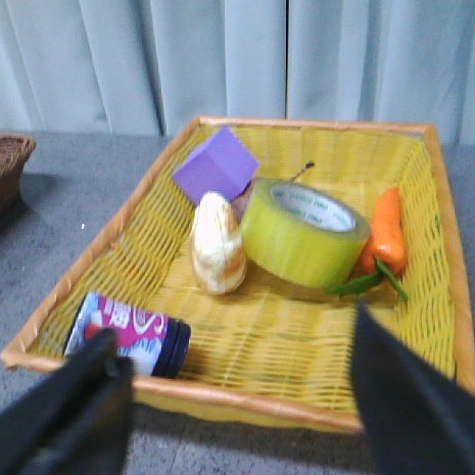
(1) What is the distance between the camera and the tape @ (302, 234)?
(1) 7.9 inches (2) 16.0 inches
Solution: 2
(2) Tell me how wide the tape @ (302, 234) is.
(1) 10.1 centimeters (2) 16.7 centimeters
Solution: 1
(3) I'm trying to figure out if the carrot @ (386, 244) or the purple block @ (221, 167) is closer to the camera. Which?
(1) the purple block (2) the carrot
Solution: 2
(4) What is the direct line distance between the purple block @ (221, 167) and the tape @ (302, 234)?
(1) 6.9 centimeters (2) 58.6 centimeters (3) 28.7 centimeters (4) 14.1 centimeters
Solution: 4
